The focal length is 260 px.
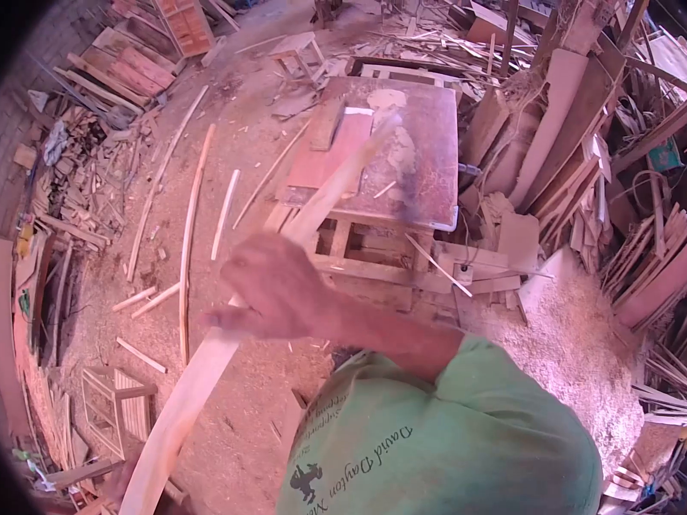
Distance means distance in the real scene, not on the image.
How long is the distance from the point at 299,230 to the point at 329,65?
2320 millimetres

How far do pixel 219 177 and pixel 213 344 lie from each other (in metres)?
1.929

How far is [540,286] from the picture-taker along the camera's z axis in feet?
3.962

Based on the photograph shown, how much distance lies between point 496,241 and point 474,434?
1325mm

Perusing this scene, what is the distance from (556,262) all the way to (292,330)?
1703 millimetres

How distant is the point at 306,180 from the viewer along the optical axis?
0.839m

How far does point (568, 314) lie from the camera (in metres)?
1.128

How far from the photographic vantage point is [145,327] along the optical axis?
1.577 m

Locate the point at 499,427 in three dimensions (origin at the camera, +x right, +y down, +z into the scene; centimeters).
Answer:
(12.2, 13.7, 15.1)

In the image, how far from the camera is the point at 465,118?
1607 mm

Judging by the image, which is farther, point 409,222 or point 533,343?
point 533,343

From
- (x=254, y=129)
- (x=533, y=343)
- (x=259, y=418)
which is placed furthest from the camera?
(x=254, y=129)

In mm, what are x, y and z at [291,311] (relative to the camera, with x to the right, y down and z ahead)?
(-53, 54, 262)

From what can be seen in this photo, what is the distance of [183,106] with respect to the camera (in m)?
2.146

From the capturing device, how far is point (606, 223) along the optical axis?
3.575 ft

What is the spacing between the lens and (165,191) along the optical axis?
186.0 cm

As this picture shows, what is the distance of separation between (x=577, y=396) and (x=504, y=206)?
1.135 meters

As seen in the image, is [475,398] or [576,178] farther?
[576,178]

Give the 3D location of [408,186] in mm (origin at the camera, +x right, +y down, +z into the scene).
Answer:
(204, -225, 798)

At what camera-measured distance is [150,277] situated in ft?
5.591

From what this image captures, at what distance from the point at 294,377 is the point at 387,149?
128.8 centimetres

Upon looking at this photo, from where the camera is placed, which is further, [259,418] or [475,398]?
[259,418]

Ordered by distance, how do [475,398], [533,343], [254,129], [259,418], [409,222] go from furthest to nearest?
1. [254,129]
2. [259,418]
3. [533,343]
4. [409,222]
5. [475,398]
